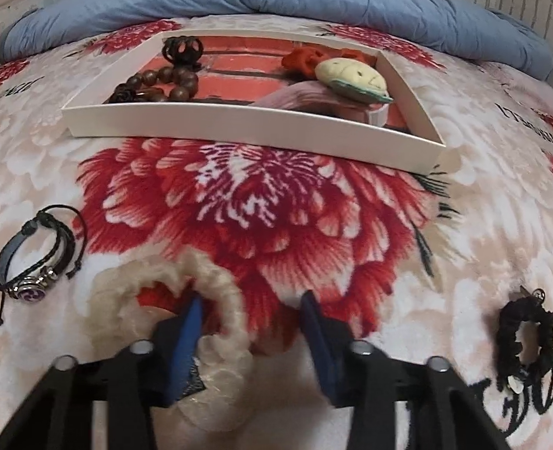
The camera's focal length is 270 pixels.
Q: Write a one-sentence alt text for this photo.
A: A dark gripper hovers over a floral cloth with hair ties and bracelet-like items, near a white-rimmed tray of small accessories.
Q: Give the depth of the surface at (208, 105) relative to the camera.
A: 17.1 centimetres.
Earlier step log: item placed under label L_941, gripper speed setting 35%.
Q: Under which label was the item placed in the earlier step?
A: L_941
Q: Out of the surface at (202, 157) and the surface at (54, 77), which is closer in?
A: The surface at (202, 157).
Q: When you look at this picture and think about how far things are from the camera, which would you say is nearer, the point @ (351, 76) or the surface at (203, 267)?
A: The surface at (203, 267).
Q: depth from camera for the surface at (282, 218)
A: 16.2 centimetres.
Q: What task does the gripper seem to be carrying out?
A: Tidying small accessories into a tray
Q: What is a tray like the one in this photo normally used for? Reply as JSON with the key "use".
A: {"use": "holding or carrying small items"}
